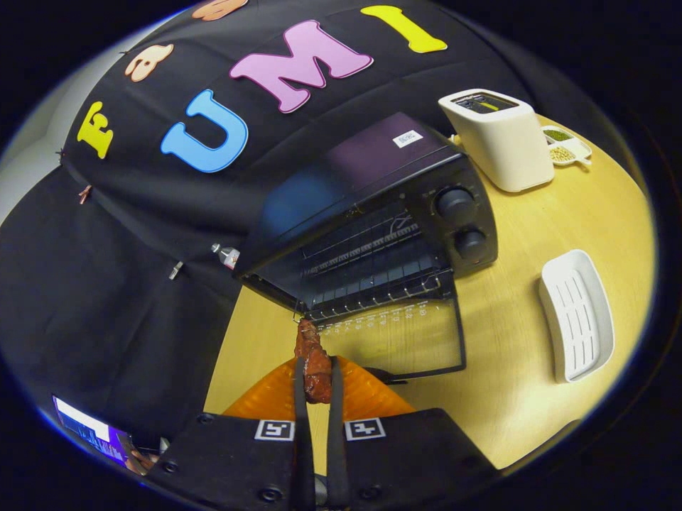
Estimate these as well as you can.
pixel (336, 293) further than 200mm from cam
Yes
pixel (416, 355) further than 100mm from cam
Yes
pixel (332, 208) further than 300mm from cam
No
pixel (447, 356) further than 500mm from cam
No
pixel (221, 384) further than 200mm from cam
Yes
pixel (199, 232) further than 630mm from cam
Yes
